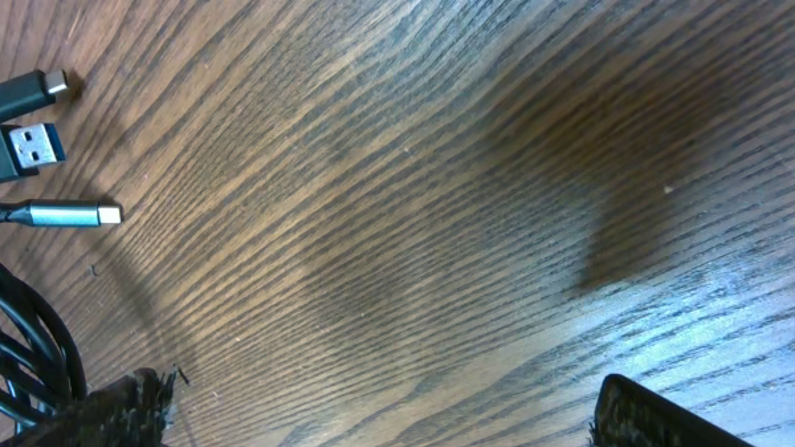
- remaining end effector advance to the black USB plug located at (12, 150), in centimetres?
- About 8.7 centimetres.
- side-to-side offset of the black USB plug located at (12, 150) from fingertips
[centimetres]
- 14.3 centimetres left.
